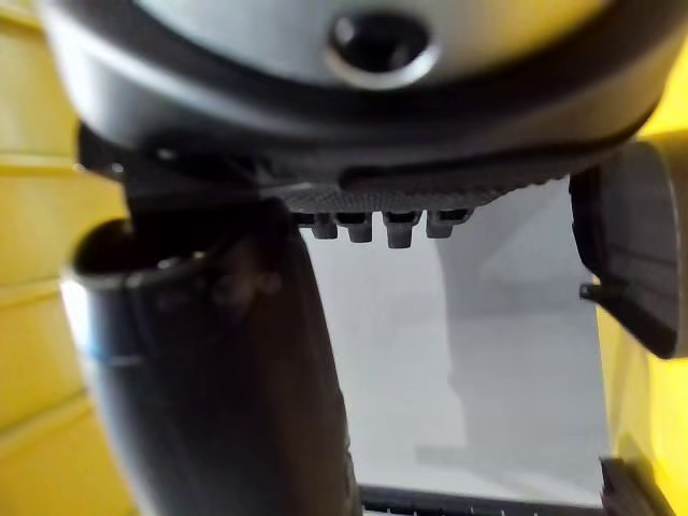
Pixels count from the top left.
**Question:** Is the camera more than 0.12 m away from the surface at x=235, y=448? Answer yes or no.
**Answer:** no

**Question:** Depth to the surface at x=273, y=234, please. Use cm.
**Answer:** The surface at x=273, y=234 sits about 6.1 cm away.

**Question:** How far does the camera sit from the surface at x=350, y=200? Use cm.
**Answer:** Close to 7.6 cm.

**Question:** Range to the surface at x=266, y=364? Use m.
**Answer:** 0.058 m, roughly.

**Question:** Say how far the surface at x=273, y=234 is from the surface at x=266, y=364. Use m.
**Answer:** ~0.024 m

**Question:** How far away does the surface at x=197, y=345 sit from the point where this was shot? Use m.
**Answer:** That's 0.051 m.

